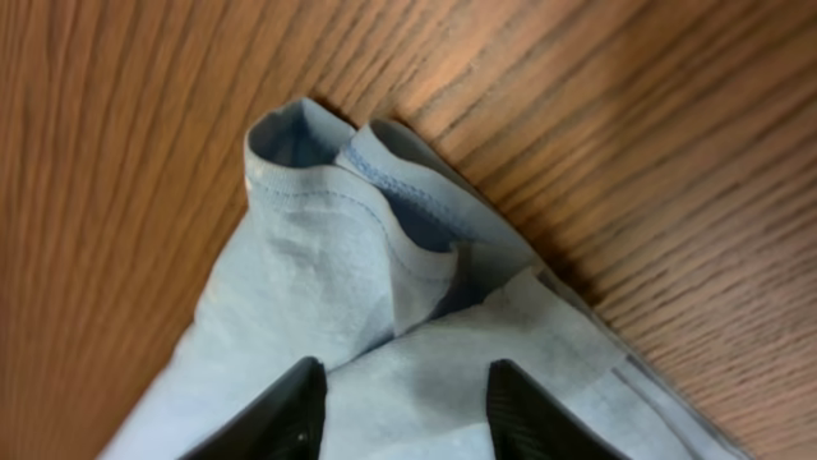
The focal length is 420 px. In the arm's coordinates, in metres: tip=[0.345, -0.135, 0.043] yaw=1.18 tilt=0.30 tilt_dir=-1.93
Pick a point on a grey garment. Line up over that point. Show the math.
Grey garment: at (370, 248)
Spot straight below the gripper: (436, 304)
Offset right in the image ≈ -0.022 m
Offset up in the image ≈ 0.012 m
Image right, in the arm's axes = (cos(yaw), sin(yaw)) = (cos(1.18), sin(1.18)) = (0.381, 0.925)
Image up, in the arm's axes = (-sin(yaw), cos(yaw)) = (-0.925, 0.381)
Move = offset right * image right + offset up * image up = -0.022 * (0.381, 0.925) + 0.012 * (-0.925, 0.381) = (-0.019, -0.016) m
Goal = tip + move = (0.345, -0.135) + (-0.019, -0.016) = (0.326, -0.151) m
Length of the move = sqrt((-0.019)^2 + (-0.016)^2) = 0.025 m
Lined up before moving (within 0.02 m)? 0.025 >= 0.02, so no
